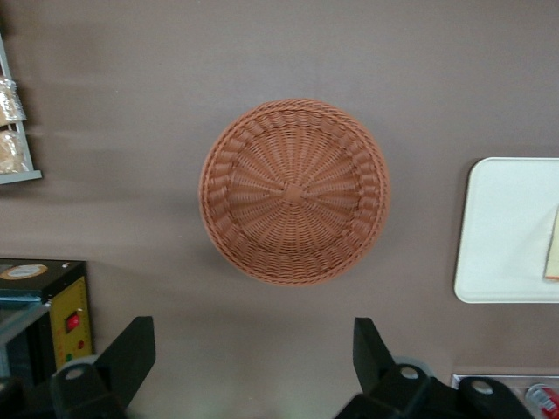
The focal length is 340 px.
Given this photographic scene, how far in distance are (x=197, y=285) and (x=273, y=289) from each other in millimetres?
139

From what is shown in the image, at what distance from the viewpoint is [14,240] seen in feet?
1.941

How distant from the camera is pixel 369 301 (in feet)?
2.056

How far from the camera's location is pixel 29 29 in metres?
0.516

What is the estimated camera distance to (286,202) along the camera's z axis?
0.566 metres

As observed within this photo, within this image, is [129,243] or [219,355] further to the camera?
[219,355]

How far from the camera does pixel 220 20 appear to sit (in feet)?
1.692

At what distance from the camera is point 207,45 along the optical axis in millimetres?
524

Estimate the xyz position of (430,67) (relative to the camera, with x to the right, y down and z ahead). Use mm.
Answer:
(235, -233, 534)

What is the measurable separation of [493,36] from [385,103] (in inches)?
7.49

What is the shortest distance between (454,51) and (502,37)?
7.5 centimetres

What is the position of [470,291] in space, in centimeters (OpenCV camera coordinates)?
(34.7, 14.2, 62.1)

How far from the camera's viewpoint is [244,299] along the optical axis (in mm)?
623

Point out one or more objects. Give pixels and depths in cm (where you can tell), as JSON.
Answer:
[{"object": "sandwich", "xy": [555, 245]}, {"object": "basket", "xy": [294, 191], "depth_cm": 56.2}, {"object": "tray", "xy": [501, 230], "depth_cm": 59.5}]

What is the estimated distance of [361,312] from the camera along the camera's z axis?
0.632m

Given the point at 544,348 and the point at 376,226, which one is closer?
the point at 376,226

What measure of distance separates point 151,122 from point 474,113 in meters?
0.528

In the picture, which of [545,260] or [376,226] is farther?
[545,260]
